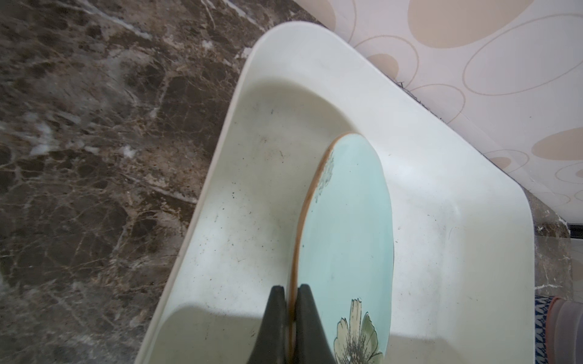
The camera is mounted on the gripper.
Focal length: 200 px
which is nearer, the surface at (410,322) or the surface at (467,149)
Reply in plain English.
Answer:
the surface at (467,149)
I want to know how far the surface at (477,286) is from the camera. Reply in plain English.
Answer:
26.8 cm or so.
Report the depth value at the surface at (450,113). Reply in plain English.
Answer:
Its depth is about 32.9 cm.
Does the camera see the surface at (484,32) at a greater distance than the surface at (311,68)? Return a boolean.
Answer:
true
need distance the surface at (153,148) to the surface at (477,286)
Reply in plain English.
Answer:
About 39.8 cm.
i need the depth for the surface at (153,148)
Reply in plain English.
Answer:
Close to 15.3 cm.
Measure the straight-line distance from the surface at (450,113) to the surface at (311,68). Reply in plain English.
Answer:
roughly 29.5 cm
